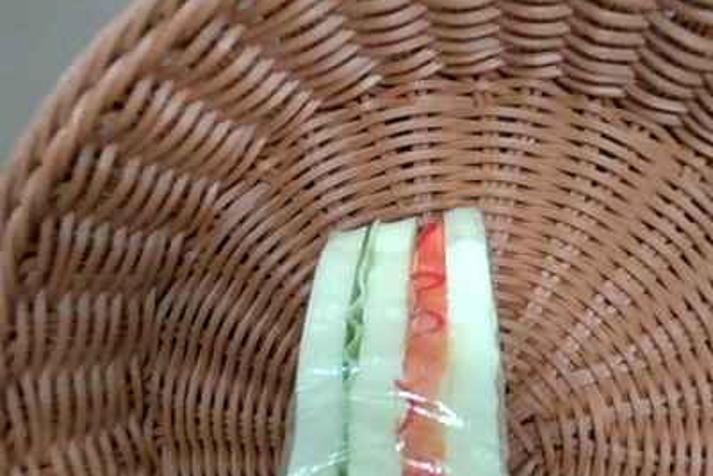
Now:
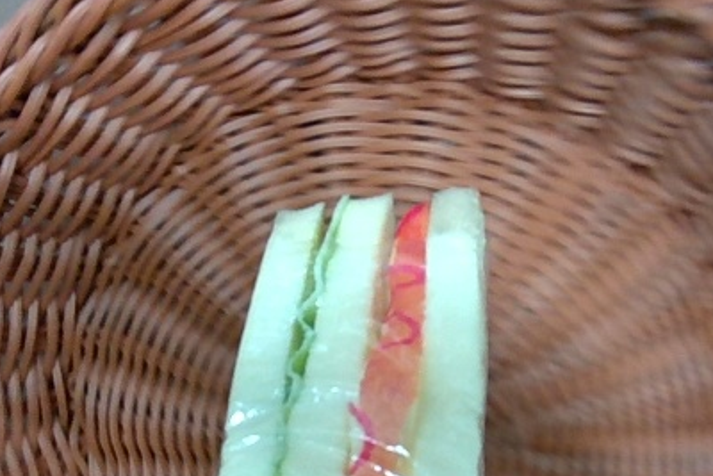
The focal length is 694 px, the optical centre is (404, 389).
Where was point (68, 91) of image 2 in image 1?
[170, 85]
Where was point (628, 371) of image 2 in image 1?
[701, 363]
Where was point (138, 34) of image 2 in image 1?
[241, 30]
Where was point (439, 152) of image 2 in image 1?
[521, 148]
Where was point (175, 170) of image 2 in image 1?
[260, 164]
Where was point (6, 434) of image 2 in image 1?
[87, 425]
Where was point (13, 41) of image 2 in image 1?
[123, 34]
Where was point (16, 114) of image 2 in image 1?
[120, 107]
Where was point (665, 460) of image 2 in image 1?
out of view
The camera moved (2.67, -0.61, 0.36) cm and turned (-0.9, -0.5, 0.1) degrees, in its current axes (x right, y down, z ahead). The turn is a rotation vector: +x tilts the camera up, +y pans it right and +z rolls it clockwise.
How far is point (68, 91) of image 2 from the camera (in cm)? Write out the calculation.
In image 1: (170, 85)
Lens distortion: small
Corrected for the turn = (170, 85) rotated by (0.9, 0.5, -0.1) degrees = (175, 73)
Shift in x = 175 − 68 = 107 px
Pixels from centre = 175 − 404 = -229 px
Depth = (focal length × move right − pixels from centre × move ahead) ÷ shift = (694 × 2.67 − (-229) × 0.36) ÷ 107 = (1852.98 − (-82.44)) ÷ 107 = 1935.42 ÷ 107 = 18.1 cm
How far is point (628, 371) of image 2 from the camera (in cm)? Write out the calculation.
In image 1: (701, 363)
Lens distortion: small
Corrected for the turn = (701, 363) rotated by (0.9, 0.5, -0.1) degrees = (708, 351)
Shift in x = 708 − 628 = 80 px
Pixels from centre = 708 − 404 = 304 px
Depth = (focal length × move right − pixels from centre × move ahead) ÷ shift = (694 × 2.67 − 304 × 0.36) ÷ 80 = (1852.98 − 109.44) ÷ 80 = 1743.54 ÷ 80 = 21.8 cm
